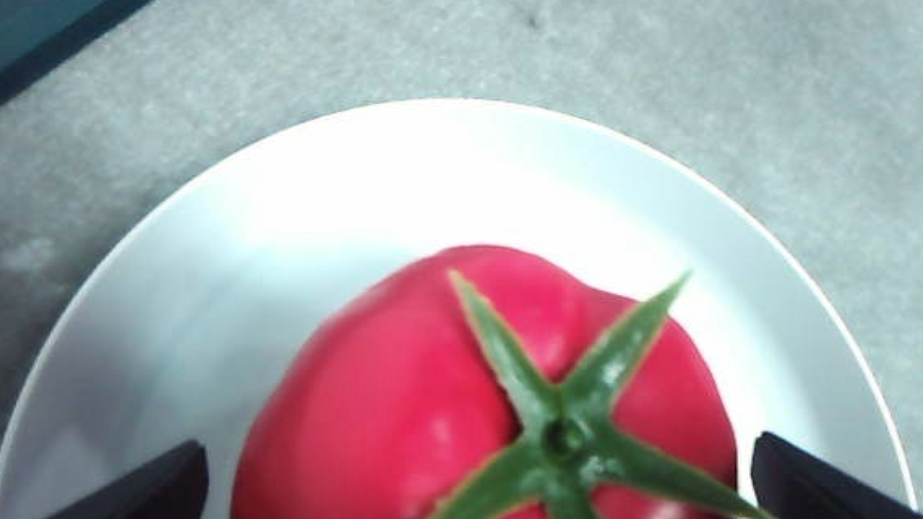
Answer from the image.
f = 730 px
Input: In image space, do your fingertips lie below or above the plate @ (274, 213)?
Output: Below.
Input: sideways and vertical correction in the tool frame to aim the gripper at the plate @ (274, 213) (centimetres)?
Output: Left by 4.9 cm, up by 2.6 cm.
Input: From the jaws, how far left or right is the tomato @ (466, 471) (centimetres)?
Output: Left by 0.3 cm.
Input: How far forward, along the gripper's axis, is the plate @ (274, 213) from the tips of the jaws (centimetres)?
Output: 5.9 cm.
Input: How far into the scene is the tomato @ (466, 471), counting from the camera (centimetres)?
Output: 9.6 cm.
